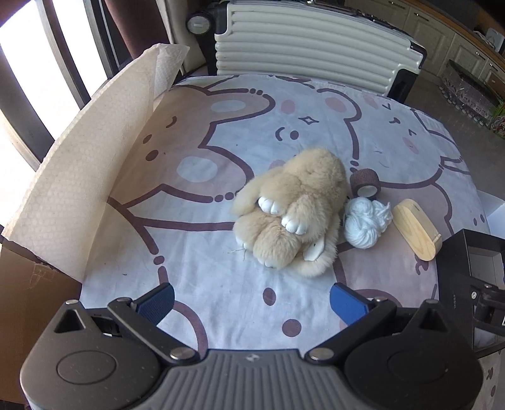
The straight-line distance between the brown tape roll at (x=365, y=184) and the white yarn ball at (x=367, y=218) is 2.2 inches.
The camera is separated from the white yarn ball by 10.2 inches.
The breadth of the tan plush rabbit is about 4.8 inches.
